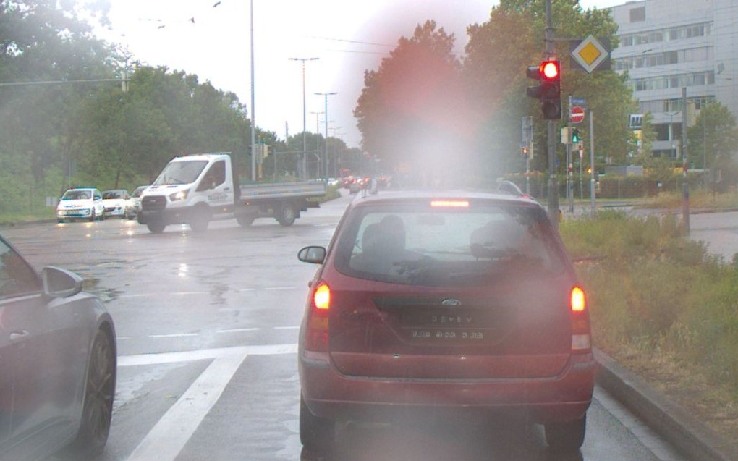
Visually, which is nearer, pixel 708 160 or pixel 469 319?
pixel 469 319

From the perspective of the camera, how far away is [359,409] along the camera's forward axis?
240 inches

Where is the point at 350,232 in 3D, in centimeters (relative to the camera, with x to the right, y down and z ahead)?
(-10, 1, 617)

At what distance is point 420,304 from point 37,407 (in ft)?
6.40

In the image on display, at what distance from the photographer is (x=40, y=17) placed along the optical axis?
65.5 metres

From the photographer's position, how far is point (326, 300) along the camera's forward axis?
678cm

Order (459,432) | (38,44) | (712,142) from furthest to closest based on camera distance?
(38,44) > (712,142) > (459,432)

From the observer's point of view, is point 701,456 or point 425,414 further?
point 701,456

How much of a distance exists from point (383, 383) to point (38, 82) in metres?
56.2

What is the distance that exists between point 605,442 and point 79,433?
2.73 meters

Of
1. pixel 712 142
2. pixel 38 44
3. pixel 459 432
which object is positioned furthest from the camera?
pixel 38 44

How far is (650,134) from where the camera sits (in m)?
7.12

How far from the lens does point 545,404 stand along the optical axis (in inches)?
238

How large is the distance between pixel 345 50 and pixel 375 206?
81 centimetres

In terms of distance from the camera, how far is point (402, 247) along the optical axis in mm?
6144

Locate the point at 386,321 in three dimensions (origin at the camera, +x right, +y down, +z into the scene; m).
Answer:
(0.09, 0.45, 6.09)

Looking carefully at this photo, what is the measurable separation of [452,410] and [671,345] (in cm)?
377

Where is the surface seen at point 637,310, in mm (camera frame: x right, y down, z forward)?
(2339, 663, 10140)

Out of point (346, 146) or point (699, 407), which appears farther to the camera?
point (699, 407)

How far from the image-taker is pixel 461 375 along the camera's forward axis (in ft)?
20.0

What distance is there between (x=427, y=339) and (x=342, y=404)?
1.79 ft

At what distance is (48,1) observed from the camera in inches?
2519

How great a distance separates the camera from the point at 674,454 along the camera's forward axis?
7154mm
